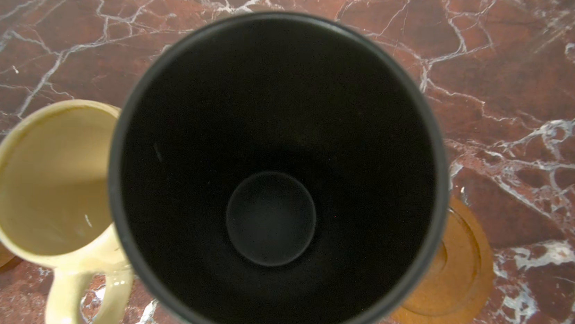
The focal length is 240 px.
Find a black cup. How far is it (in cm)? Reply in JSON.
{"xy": [278, 177], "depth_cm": 14.9}
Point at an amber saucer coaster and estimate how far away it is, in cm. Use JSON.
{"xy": [447, 299], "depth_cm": 18.3}
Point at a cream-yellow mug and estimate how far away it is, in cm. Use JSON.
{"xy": [45, 195], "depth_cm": 14.9}
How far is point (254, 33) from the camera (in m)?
0.077
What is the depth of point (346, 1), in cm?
27.2
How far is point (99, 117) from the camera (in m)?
0.145
